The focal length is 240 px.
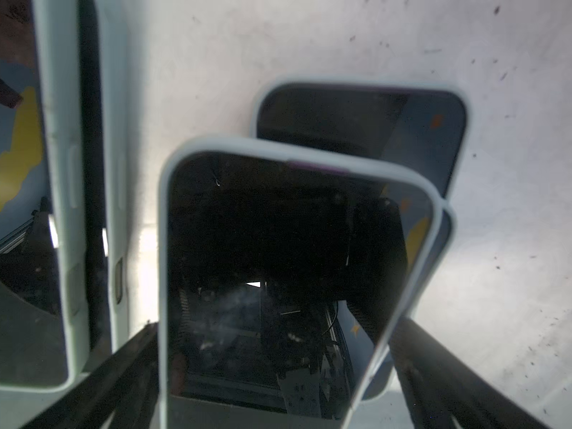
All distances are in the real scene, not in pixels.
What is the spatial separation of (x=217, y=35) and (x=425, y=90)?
0.224 ft

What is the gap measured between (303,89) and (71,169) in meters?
0.07

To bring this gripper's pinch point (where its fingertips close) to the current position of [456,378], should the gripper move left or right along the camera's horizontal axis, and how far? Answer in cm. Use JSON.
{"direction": "right", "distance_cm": 4.8}

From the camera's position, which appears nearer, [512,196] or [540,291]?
[512,196]

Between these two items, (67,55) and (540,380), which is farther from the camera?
(540,380)

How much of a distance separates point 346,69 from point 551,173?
9.5 cm

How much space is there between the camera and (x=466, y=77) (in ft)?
0.27

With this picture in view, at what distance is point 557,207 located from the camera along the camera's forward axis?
0.356ft

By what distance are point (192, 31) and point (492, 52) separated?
0.10m

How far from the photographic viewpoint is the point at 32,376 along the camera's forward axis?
89 mm

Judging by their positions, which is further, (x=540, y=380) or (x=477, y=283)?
(x=540, y=380)

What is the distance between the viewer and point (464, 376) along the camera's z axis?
0.07 m

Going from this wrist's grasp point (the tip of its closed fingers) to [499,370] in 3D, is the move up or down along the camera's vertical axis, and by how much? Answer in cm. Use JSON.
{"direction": "down", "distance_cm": 3.8}

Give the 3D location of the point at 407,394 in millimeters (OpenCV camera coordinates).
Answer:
(45, 63, 95)

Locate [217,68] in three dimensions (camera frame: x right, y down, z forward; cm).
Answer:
(-2.1, -4.2, 7.2)

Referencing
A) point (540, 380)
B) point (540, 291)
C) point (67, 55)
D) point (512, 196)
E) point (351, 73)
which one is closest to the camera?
point (67, 55)

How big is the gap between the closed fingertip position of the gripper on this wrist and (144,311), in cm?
6.5

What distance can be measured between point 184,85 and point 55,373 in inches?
4.44

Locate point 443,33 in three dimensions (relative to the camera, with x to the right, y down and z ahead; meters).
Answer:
(0.049, -0.053, 0.076)

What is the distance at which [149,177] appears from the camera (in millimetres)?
82

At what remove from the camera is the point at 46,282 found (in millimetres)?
78

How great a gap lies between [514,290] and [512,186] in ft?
0.18

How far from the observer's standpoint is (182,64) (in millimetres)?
70

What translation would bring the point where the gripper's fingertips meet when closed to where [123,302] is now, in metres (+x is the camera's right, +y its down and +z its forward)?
(-0.068, -0.014, 0.002)

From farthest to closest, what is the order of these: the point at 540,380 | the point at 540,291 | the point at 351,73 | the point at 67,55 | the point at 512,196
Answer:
the point at 540,380, the point at 540,291, the point at 512,196, the point at 351,73, the point at 67,55

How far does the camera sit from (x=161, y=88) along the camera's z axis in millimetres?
72

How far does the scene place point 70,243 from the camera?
71 mm
